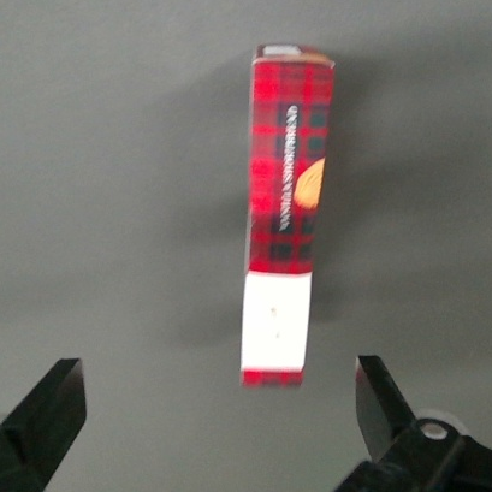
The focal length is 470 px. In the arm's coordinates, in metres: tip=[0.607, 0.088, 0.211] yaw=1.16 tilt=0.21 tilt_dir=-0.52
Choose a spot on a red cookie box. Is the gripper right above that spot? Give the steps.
Red cookie box: pixel (283, 223)
Going straight down, the gripper lands at: (239, 179)
Error right in the image ≈ 0.028 m
Error up in the image ≈ 0.005 m, ignoring height (the point only appears below the landing spot because of the viewpoint)
Image right, in the arm's axes = (cos(yaw), sin(yaw)) = (cos(1.16), sin(1.16)) = (0.399, 0.917)
Image up, in the arm's axes = (-sin(yaw), cos(yaw)) = (-0.917, 0.399)
Move = error right × image right + error up × image up = 0.028 × (0.399, 0.917) + 0.005 × (-0.917, 0.399) = (0.007, 0.028) m
New position = tip + move = (0.607, 0.088) + (0.007, 0.028) = (0.614, 0.116) m
Length of the move = √(0.007² + 0.028²) = 0.029 m
Lined up (within 0.02 m)? 0.029 ≥ 0.02, so no
